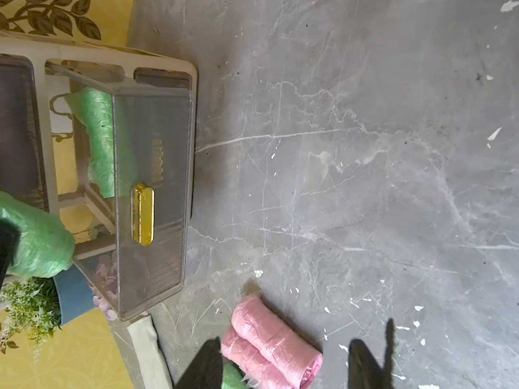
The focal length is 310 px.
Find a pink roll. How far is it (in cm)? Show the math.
Location: (259, 326)
Edges: (263, 356), (289, 328)
Size in the image = √((289 − 263)² + (356 − 328)²) = 38 px
Actual size ≈ 3.7 cm
Depth = focal length × actual size ÷ size in the image = 310 × 3.7 ÷ 38 = 30.2 cm
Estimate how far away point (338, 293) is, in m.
0.29
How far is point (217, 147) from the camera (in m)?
0.38
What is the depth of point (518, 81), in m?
0.18
